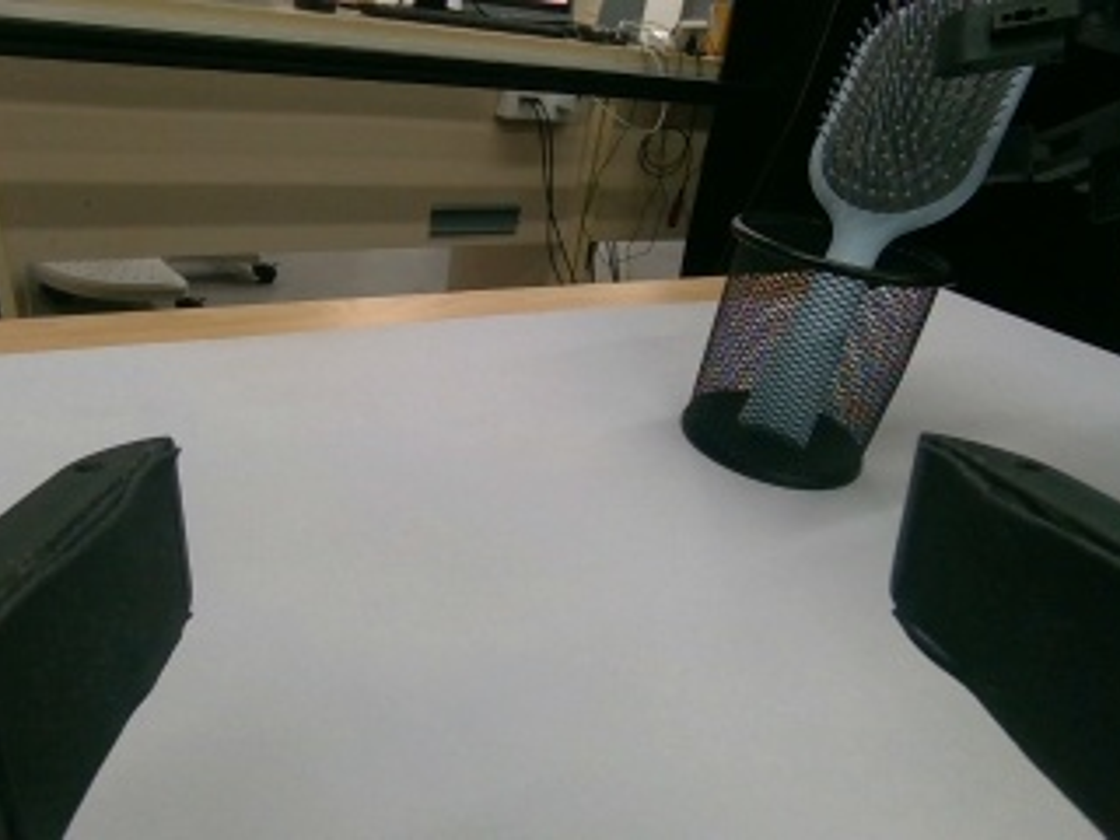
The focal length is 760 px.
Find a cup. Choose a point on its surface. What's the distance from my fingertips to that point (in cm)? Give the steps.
Where the fingertips would meet: at (525, 464), depth ≈ 11.2 cm
Cup: at (750, 372), depth ≈ 31.8 cm
Ahead = object depth - fingertip depth = 31.8 - 11.2 = 20.6 cm
Right of the fingertips ≈ 11.5 cm
Down from the fingertips ≈ -2.6 cm
Total distance = sqrt(ahead^2 + right^2 + down^2) = sqrt(20.6^2 + 11.5^2 + (-2.6)^2) = 23.7 cm
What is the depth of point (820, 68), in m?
1.276
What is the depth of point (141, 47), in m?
0.928
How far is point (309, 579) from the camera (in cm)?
23.7
